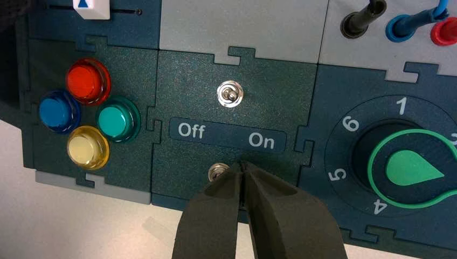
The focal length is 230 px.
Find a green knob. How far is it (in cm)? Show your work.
Position in the image: (412, 168)
Endpoints: (412, 129), (412, 208)
Apparent size = 208 - 129 = 79 px
Physical size ≈ 4.0 cm
Depth = focal length · physical size / apparent size = 230 · 4.0 / 79 = 11.6 cm
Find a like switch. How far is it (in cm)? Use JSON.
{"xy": [229, 94], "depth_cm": 14.4}
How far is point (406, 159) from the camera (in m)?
0.11
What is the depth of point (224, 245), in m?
0.07
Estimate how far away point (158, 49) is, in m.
0.15
